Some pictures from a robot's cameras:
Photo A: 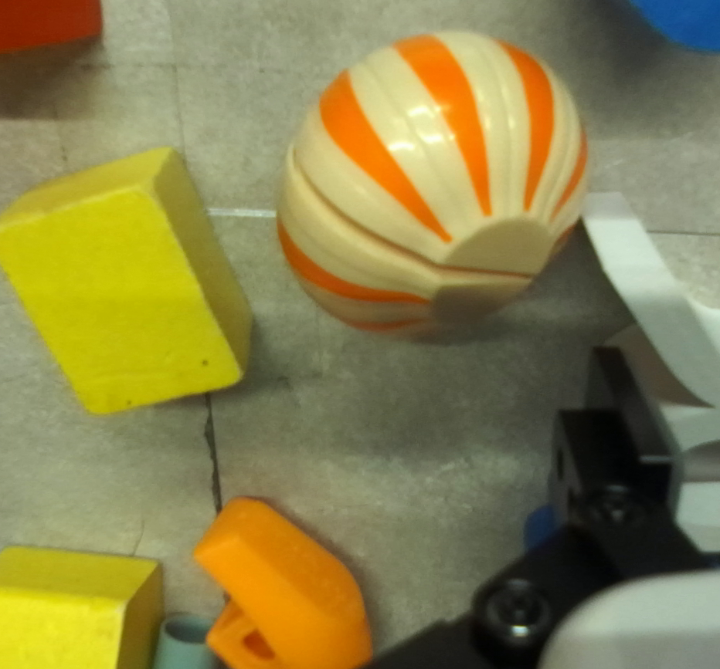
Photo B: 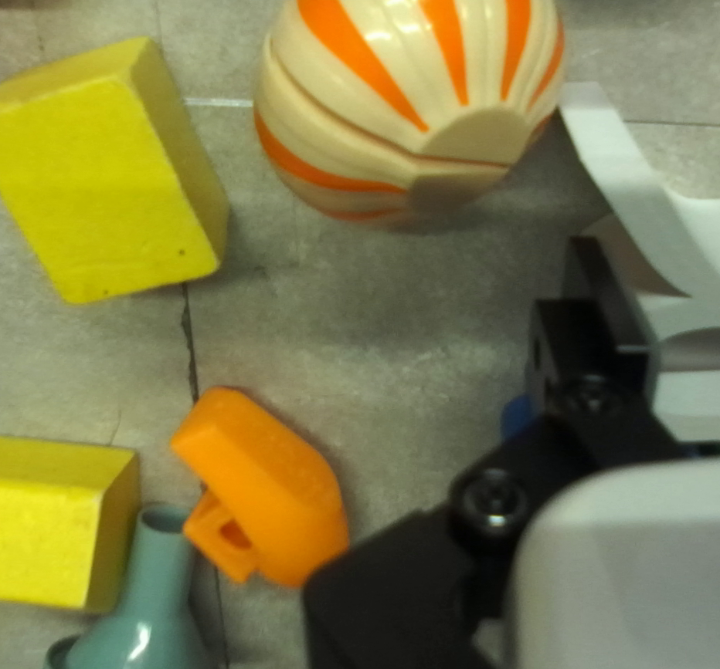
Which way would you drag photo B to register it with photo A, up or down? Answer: Down
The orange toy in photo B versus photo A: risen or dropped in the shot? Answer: Risen
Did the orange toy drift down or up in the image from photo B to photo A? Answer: Down
